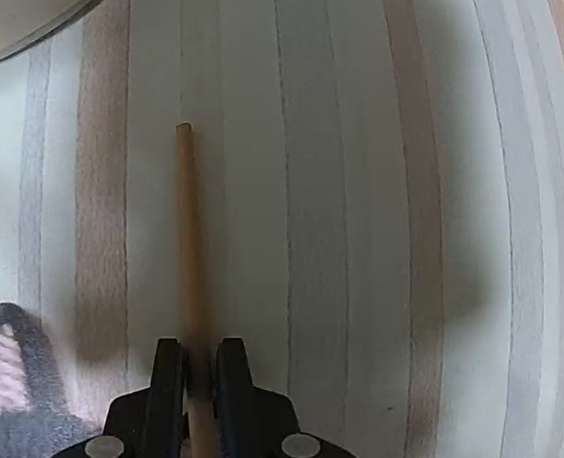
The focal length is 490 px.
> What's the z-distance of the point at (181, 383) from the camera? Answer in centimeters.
10.1 cm.
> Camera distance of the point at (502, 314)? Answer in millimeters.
It's 144 mm away.
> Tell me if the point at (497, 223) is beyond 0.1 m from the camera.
yep
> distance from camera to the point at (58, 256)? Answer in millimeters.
Roughly 115 mm from the viewpoint.
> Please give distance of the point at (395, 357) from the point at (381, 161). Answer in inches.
The distance is about 2.2 in.
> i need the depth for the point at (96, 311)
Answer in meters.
About 0.116 m.
